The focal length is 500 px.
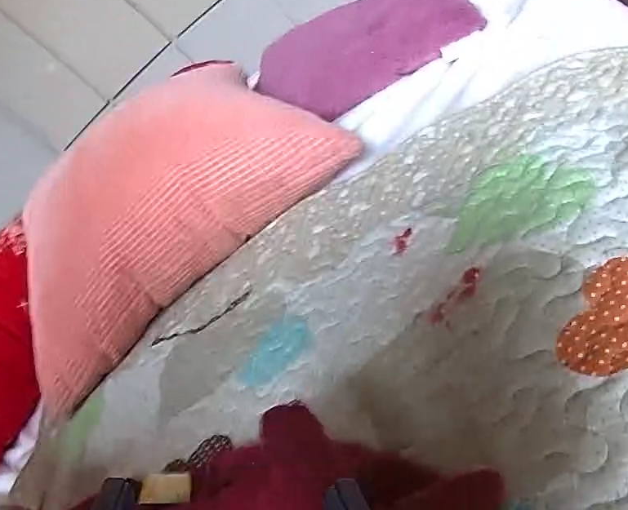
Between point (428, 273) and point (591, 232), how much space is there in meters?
0.097

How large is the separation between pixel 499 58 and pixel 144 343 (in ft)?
1.434

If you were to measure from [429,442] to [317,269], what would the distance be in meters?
0.184

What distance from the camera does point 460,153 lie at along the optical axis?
1.161 feet

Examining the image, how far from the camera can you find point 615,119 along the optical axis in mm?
266

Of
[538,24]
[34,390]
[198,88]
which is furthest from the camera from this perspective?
[34,390]

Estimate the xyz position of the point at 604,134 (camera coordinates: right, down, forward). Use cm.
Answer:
(17.6, -8.1, 26.3)

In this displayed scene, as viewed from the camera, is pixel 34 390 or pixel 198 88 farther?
pixel 34 390

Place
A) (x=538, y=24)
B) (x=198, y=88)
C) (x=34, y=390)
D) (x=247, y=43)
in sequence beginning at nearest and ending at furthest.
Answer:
(x=538, y=24) < (x=198, y=88) < (x=34, y=390) < (x=247, y=43)

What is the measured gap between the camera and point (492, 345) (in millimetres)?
216

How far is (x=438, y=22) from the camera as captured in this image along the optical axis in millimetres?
536

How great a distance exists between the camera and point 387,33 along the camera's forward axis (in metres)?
0.595

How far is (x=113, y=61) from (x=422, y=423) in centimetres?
211.2

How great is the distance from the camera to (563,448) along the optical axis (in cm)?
16.1

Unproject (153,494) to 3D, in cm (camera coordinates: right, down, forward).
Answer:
(-9.6, 14.6, 27.2)

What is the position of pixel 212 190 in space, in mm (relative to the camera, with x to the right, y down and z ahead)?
(-88, -59, 445)

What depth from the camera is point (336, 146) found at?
0.443m

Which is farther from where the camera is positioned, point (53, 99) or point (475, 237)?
point (53, 99)

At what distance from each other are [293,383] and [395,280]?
0.282 ft

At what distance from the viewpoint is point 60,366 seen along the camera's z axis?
0.454 meters

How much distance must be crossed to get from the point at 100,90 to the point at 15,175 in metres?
0.537

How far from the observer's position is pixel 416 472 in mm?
188

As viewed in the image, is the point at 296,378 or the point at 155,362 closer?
the point at 296,378
